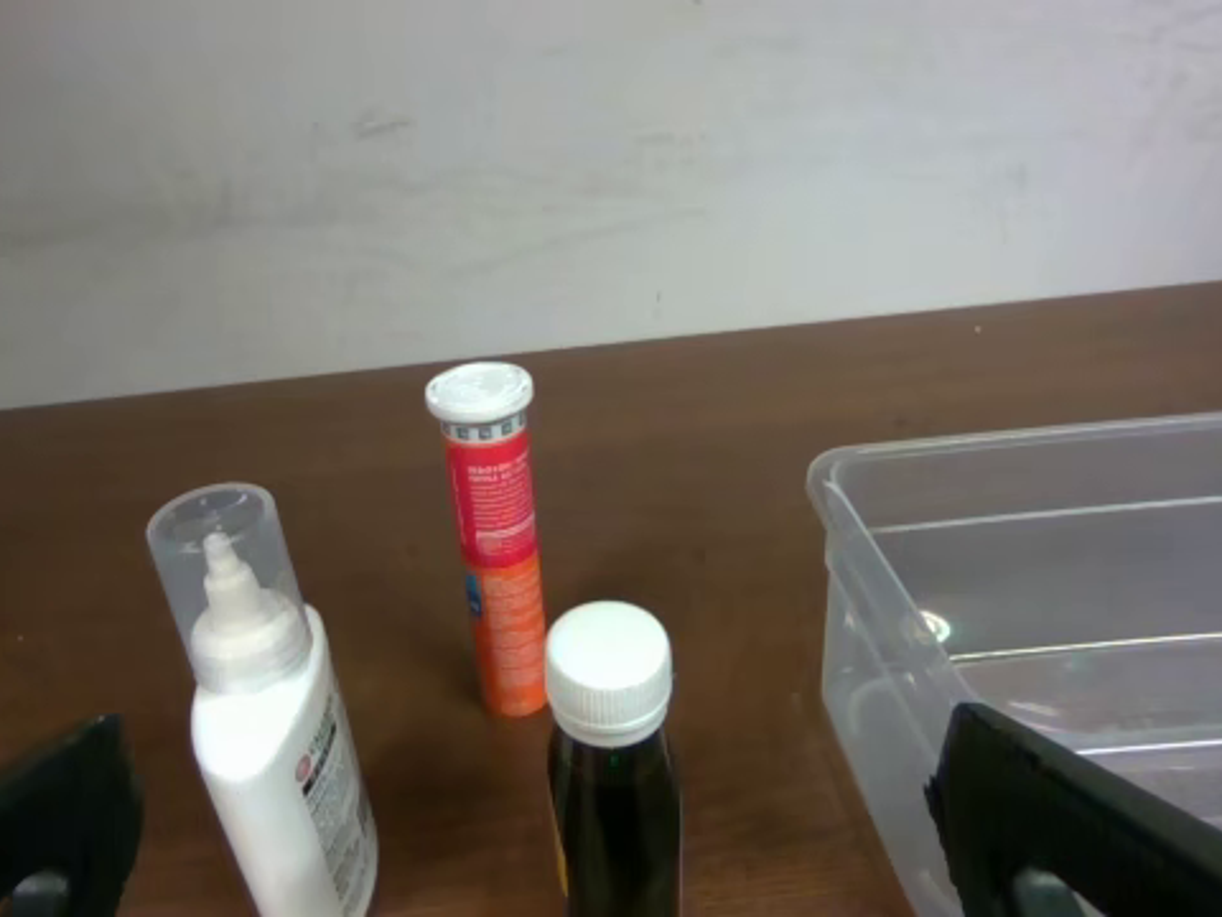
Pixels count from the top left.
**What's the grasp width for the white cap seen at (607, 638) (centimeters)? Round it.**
3 centimetres.

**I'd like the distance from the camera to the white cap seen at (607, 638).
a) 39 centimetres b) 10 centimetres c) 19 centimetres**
c

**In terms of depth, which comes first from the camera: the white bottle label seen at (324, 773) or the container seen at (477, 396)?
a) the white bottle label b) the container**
a

